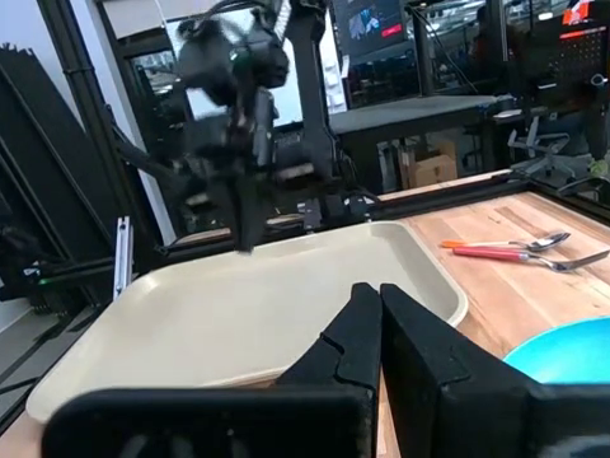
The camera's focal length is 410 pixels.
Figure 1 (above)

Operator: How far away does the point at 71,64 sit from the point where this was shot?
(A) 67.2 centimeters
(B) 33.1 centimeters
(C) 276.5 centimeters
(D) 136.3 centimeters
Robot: (A)
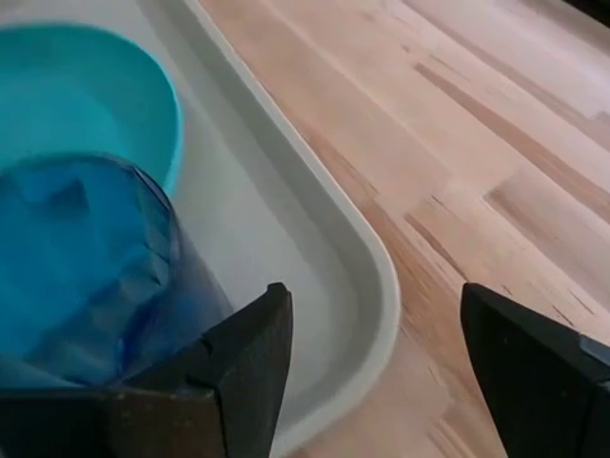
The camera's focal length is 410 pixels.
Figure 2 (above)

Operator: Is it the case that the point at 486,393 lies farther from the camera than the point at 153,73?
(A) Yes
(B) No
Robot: (B)
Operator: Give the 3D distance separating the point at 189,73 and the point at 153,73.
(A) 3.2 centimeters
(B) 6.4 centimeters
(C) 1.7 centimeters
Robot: (A)
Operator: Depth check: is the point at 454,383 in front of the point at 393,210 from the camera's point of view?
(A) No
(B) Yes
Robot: (B)
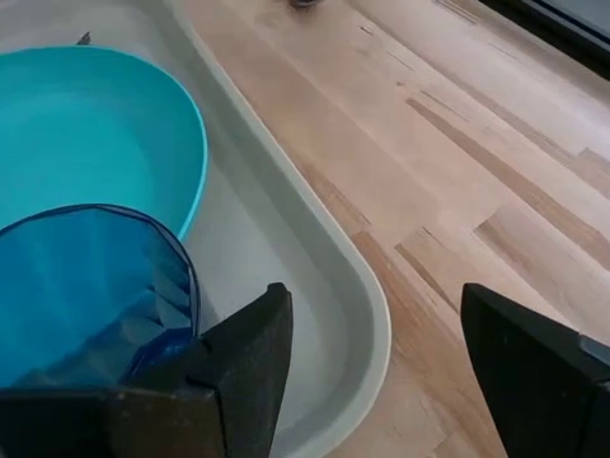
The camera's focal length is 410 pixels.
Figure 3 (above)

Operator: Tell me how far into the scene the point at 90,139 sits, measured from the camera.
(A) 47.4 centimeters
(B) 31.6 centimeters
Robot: (B)
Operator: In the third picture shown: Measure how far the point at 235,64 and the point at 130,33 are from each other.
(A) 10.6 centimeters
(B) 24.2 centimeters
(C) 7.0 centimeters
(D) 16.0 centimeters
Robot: (A)
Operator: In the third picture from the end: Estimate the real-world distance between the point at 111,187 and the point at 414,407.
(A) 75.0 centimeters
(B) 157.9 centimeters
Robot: (A)
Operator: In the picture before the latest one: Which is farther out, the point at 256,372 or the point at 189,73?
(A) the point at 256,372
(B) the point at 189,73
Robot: (B)
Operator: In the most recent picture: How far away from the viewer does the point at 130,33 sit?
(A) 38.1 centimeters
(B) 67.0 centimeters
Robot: (A)
